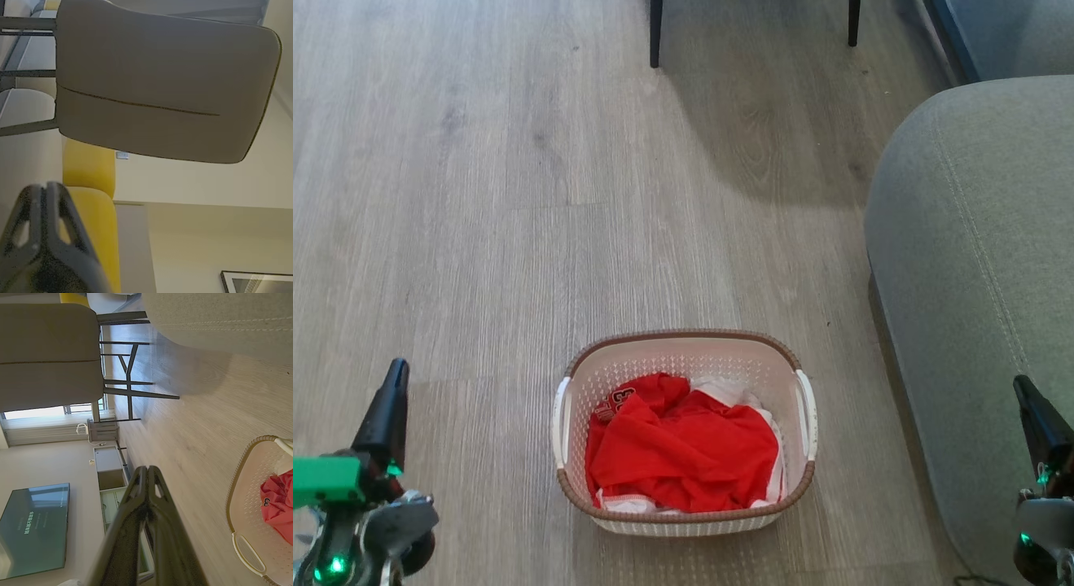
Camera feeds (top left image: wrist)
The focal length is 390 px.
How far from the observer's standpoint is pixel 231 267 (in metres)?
2.659

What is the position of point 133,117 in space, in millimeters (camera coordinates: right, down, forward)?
(-38, -81, 1066)

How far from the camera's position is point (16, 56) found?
202.9 cm

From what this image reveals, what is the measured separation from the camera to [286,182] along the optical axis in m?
2.957

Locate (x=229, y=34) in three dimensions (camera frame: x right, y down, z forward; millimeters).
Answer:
(183, -257, 947)

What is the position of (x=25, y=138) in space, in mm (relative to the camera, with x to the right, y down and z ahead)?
(-474, -34, 1472)

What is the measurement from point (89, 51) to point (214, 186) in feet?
6.590

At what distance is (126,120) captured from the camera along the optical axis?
1078mm

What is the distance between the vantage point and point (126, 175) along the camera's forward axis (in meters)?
2.811

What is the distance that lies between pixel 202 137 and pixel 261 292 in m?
1.786

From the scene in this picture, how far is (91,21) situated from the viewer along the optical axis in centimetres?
97.3

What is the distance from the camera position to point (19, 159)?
1.363 m

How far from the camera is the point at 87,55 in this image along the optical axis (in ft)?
3.272

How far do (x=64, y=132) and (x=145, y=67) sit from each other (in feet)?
1.105

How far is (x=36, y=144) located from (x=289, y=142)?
2440 millimetres

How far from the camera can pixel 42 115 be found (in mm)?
1667
